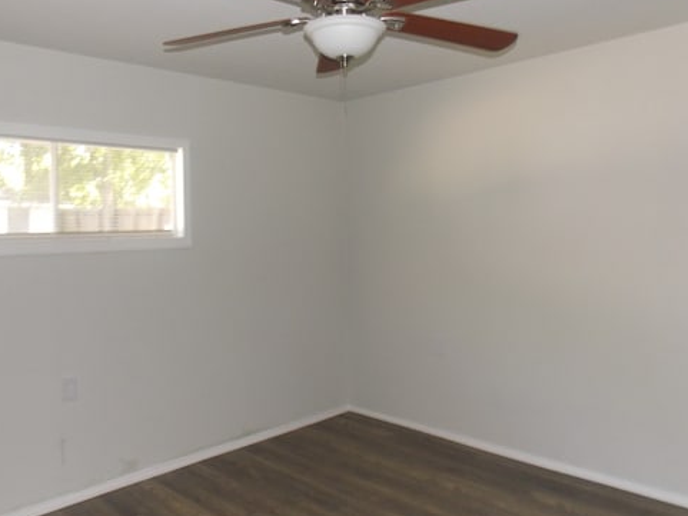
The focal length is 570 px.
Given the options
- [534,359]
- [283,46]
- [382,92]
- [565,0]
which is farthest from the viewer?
[382,92]

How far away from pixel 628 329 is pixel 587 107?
1.23 metres

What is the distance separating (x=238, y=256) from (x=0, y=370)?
1.55 m

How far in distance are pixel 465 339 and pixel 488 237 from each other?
0.70 meters

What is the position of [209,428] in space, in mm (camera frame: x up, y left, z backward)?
(-1099, 873, -3663)

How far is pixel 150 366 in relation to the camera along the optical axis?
132 inches

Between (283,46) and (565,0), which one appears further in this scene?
(283,46)

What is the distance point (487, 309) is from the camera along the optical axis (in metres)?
3.72

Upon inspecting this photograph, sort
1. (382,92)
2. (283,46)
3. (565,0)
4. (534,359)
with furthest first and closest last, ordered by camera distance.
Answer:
(382,92)
(534,359)
(283,46)
(565,0)

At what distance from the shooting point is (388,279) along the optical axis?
428 centimetres

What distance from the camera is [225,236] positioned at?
12.2ft

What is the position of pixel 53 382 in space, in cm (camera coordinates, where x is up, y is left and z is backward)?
(-66, 154, -296)

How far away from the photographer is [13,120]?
277cm

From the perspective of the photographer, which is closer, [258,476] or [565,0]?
[565,0]

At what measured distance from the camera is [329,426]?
4.21 m

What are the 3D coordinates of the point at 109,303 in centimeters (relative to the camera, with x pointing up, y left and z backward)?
(-26, 133, -316)

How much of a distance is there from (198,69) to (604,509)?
3.29 m

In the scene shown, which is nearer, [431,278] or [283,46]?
[283,46]

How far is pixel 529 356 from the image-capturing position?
11.6ft

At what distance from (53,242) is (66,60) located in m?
0.98

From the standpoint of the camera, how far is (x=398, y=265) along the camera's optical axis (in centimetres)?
420

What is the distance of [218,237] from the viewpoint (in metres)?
3.68

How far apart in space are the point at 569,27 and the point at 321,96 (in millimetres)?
1914
